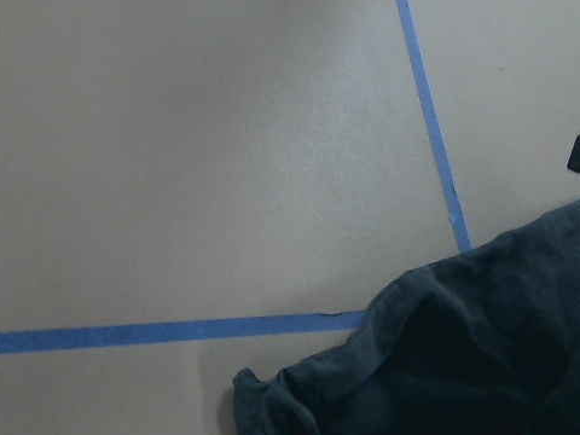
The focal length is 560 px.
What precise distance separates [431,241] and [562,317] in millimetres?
90

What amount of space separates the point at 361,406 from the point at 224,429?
7.0 centimetres

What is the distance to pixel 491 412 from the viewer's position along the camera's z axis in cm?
30.4

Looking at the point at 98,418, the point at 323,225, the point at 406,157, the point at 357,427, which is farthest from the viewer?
the point at 406,157

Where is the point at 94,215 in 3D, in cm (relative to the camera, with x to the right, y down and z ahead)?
(-10.1, -0.1, 30.0)

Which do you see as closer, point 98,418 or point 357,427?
point 98,418

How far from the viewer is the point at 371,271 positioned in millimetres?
328

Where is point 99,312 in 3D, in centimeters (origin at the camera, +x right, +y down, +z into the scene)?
(-9.3, 4.6, 28.1)

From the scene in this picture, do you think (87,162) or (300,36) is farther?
(300,36)

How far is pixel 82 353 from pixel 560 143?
0.351 meters

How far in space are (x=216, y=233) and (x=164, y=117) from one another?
78 mm

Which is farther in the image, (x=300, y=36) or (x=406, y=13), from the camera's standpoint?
(x=406, y=13)

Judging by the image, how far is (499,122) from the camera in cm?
40.2

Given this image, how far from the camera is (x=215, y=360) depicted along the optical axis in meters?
0.285

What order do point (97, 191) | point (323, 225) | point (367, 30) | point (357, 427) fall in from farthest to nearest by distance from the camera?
point (367, 30) > point (323, 225) > point (97, 191) > point (357, 427)

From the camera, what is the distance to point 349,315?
0.315m

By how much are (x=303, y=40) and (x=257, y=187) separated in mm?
121

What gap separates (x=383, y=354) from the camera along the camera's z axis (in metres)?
0.299

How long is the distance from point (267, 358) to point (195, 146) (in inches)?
5.03

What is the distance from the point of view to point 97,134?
31.8 centimetres

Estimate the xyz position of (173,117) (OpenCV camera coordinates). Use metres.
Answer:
(-0.068, -0.059, 0.335)

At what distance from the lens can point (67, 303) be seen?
279mm

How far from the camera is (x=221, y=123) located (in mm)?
341
